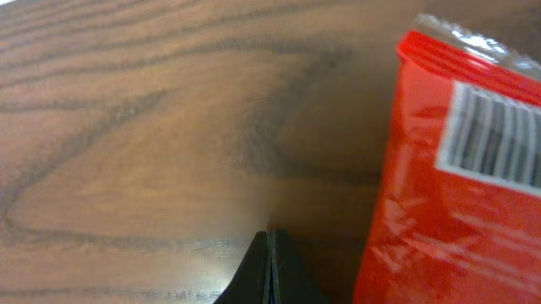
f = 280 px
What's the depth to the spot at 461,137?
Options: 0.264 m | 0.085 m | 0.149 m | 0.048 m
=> 0.085 m
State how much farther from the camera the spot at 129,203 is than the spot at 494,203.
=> 0.030 m
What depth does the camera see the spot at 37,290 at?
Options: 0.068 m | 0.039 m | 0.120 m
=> 0.120 m
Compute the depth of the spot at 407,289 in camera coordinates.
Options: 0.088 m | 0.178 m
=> 0.088 m
